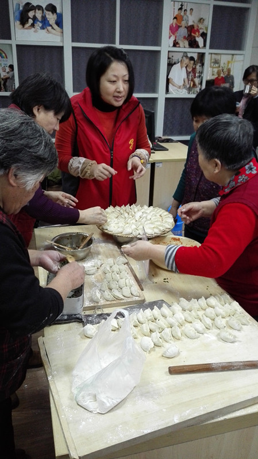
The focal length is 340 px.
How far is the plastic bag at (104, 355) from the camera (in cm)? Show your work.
Endpoints: (129, 317), (75, 399)
Real size ≈ 20.6 cm
Apparent size = √((129 - 75)² + (399 - 317)²) = 98 px
Distance = focal length · real size / apparent size = 340 · 20.6 / 98 = 71.5 cm
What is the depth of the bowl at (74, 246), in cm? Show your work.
Endpoints: (50, 241), (93, 241)
Real size ≈ 17.1 cm
Apparent size = 93 - 50 = 43 px
Distance = focal length · real size / apparent size = 340 · 17.1 / 43 = 135.2 cm
